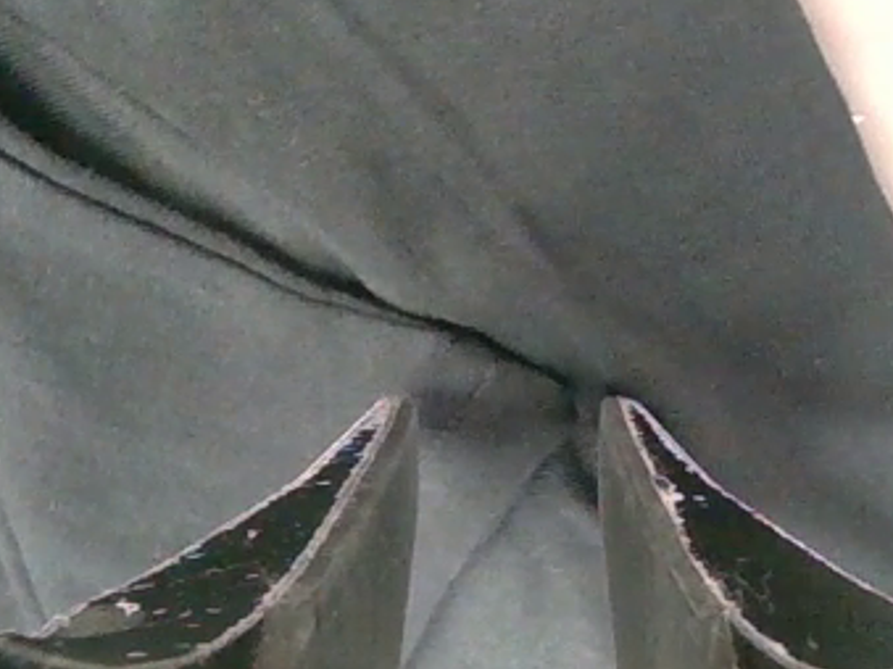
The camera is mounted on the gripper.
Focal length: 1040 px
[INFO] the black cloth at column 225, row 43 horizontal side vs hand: left
